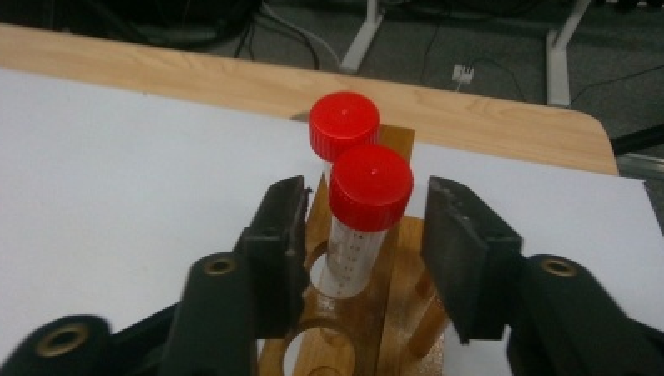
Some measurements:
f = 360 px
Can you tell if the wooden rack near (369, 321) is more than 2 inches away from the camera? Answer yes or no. yes
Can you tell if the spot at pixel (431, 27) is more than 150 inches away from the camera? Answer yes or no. no
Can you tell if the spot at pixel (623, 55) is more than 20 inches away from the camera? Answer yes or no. yes
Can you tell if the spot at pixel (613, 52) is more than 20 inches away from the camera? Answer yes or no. yes
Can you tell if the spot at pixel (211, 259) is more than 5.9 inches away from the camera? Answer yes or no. no
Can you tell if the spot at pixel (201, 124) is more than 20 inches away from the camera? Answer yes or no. no
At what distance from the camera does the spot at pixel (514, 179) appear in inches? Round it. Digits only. 10
